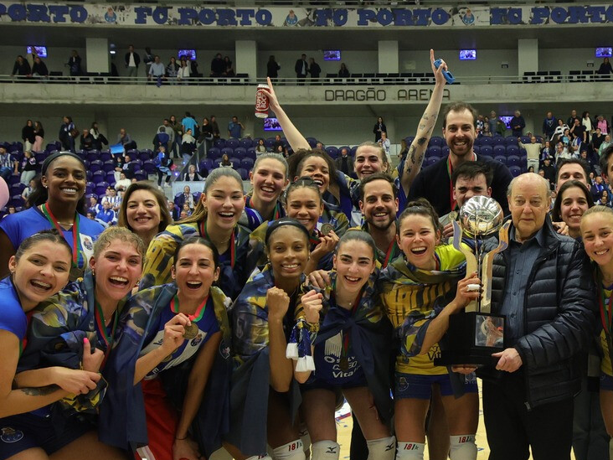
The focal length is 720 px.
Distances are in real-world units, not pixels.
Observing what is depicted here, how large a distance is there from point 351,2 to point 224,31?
4.89 metres

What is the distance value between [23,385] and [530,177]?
7.54ft

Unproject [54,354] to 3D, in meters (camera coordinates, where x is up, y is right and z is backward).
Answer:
(-0.49, -0.90, -3.13)

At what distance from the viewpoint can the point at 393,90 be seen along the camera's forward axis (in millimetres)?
27417

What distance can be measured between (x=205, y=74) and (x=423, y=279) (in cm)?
2925

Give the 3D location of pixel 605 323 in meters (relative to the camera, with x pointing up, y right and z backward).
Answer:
(-0.47, 1.51, -3.40)

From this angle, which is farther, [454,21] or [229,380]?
[454,21]

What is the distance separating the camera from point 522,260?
352 cm

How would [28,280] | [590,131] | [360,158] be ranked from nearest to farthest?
[28,280] → [360,158] → [590,131]

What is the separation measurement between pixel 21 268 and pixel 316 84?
25.7 meters

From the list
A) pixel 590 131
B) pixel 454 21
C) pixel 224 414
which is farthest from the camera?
pixel 454 21

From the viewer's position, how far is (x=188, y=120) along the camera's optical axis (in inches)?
1132

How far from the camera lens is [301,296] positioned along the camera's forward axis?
3609 mm

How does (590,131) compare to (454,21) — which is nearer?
(590,131)

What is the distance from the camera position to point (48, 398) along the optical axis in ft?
9.96

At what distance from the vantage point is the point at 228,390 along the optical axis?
3.64 metres

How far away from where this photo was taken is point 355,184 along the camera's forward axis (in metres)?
5.11

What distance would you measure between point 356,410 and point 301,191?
1206 mm

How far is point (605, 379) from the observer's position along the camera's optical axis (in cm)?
345

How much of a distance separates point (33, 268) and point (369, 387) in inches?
64.5

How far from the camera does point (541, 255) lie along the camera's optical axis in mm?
3483

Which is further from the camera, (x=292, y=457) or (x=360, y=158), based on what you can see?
(x=360, y=158)

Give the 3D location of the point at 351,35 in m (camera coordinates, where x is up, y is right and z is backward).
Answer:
(7.53, 2.06, -29.50)
